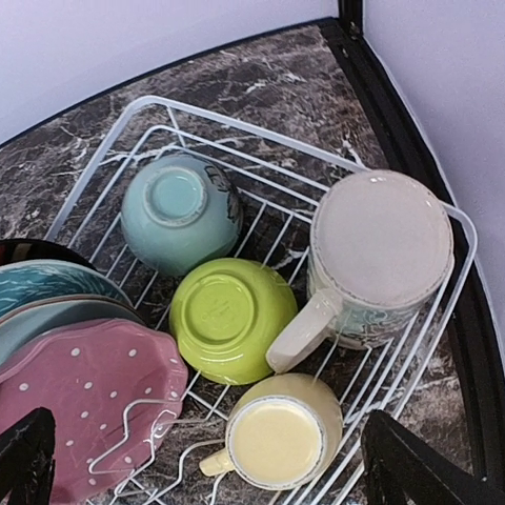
Operator: Suppose a robot drags the maroon-pink dotted plate at 83,372 a little to the left. Relative to the image, is that away from the centre or toward the centre?
Robot: away from the centre
Operator: Looking at this photo directly, which side of the picture is the maroon-pink dotted plate at 83,372 on, left or right?
Robot: left
